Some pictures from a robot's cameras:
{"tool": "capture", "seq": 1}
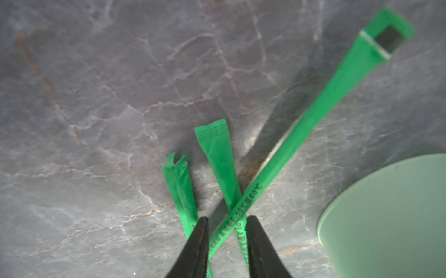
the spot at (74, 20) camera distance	51 mm
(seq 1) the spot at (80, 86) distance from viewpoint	62 mm
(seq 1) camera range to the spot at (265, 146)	80 mm
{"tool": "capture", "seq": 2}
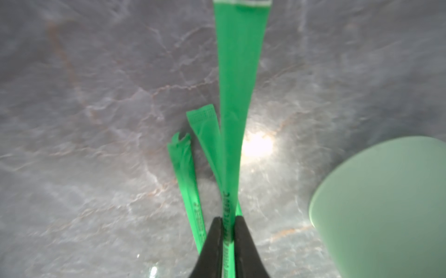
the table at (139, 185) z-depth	107 mm
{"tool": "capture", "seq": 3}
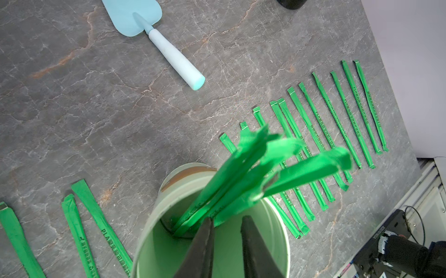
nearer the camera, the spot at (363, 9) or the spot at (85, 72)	The spot at (85, 72)
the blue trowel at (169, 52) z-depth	231 mm
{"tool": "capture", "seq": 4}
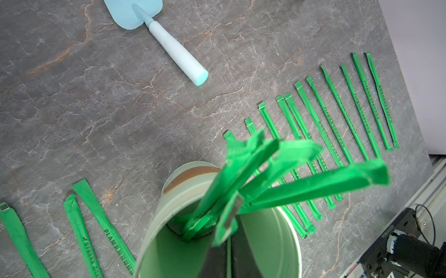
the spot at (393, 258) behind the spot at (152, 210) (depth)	109 mm
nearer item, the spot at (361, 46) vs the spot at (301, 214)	The spot at (301, 214)
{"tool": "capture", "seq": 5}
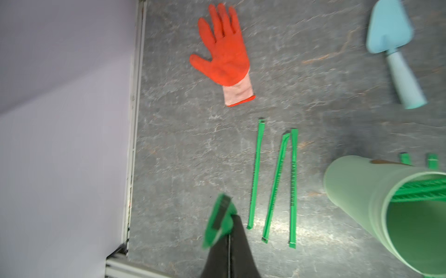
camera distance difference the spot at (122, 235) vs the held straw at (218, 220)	374 mm
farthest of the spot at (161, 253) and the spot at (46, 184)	The spot at (161, 253)
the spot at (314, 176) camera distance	334 mm
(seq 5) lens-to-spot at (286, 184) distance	344 mm
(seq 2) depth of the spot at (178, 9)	62 mm
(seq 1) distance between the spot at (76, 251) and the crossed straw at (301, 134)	178 mm
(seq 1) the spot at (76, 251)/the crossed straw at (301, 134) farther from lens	The spot at (76, 251)
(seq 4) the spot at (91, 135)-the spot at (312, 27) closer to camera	The spot at (91, 135)
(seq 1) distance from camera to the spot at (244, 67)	61 mm
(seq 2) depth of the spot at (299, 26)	67 mm
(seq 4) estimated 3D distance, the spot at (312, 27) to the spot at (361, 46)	145 mm
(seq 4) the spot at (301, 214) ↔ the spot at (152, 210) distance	257 mm
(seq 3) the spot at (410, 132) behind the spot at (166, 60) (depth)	191 mm
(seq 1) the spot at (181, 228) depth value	112 mm
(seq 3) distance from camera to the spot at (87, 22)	220 mm
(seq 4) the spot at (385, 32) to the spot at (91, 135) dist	655 mm
